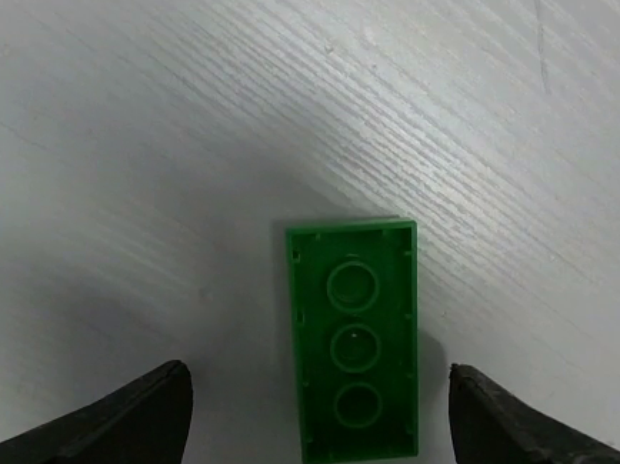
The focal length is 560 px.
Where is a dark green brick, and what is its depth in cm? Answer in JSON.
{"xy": [353, 269], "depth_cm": 13.9}
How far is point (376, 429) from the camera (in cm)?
15.4
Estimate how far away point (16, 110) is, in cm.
13.2
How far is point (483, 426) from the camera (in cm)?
11.1
